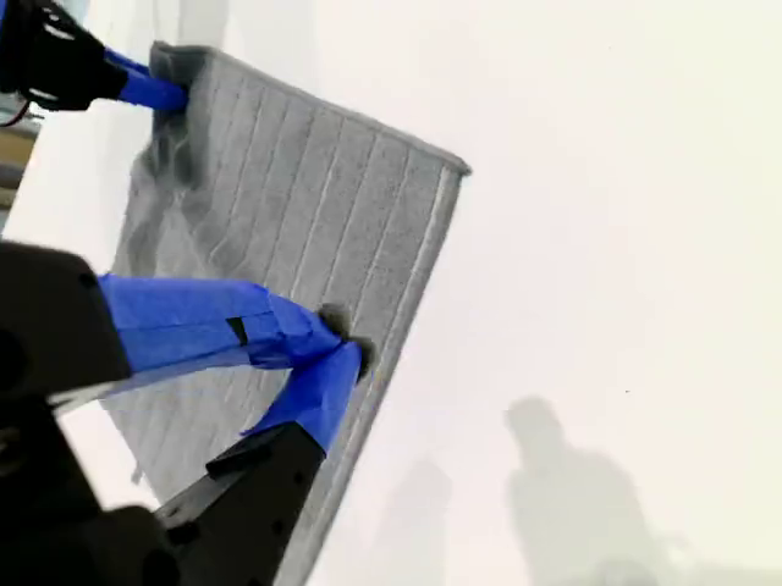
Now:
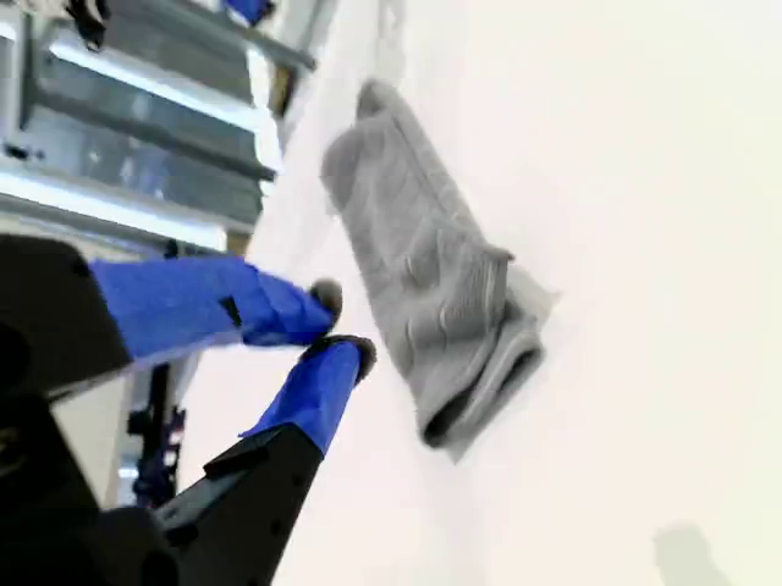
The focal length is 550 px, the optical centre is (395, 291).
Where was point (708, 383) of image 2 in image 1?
[660, 533]
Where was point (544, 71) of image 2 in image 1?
[452, 90]
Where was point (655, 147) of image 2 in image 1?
[599, 234]
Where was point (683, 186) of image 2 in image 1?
[633, 292]
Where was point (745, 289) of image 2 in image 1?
[707, 437]
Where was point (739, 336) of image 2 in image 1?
[698, 488]
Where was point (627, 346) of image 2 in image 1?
[564, 464]
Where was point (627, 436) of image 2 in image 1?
[565, 568]
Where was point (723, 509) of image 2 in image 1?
out of view
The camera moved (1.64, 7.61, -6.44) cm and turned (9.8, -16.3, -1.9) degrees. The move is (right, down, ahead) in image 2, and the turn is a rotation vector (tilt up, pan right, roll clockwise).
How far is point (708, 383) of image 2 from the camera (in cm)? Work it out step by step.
Same point in image 1: (660, 533)
Lens distortion: small
Corrected for the turn = (660, 533) rotated by (-9.8, 16.3, 1.9) degrees = (927, 746)
Disparity in y = 746 - 383 = 363 px
Pixels from centre = 746 - 291 = 455 px
Depth = (focal length * move down - pixels from centre * move ahead) / disparity = (550 * 7.61 - 455 * (-6.44)) / 363 = (4185.5 - (-2930.2)) / 363 = 7115.7 / 363 = 19.6 cm
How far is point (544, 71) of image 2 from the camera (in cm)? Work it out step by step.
Same point in image 1: (452, 90)
Lens distortion: small
Corrected for the turn = (452, 90) rotated by (-9.8, 16.3, 1.9) degrees = (619, 186)
Disparity in y = 186 - 71 = 115 px
Pixels from centre = 186 - 291 = -105 px
Depth = (focal length * move down - pixels from centre * move ahead) / disparity = (550 * 7.61 - (-105) * (-6.44)) / 115 = (4185.5 - 676.2) / 115 = 3509.3 / 115 = 30.5 cm
